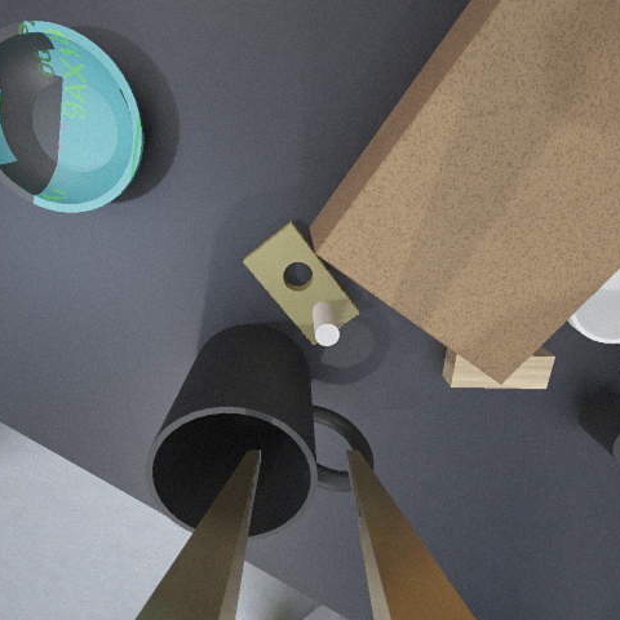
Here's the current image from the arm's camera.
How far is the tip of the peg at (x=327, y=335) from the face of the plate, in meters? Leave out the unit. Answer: 0.034
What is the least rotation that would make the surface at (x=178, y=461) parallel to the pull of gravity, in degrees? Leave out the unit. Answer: 0
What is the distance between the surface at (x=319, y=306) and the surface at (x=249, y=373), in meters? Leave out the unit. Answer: 0.058
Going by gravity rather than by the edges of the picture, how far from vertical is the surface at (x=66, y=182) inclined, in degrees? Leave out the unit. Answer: 53
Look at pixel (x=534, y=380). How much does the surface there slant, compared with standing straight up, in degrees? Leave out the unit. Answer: 90
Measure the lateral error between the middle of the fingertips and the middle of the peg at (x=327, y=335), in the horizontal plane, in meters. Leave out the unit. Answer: 0.042
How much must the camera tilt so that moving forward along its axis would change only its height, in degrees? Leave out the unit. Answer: 21
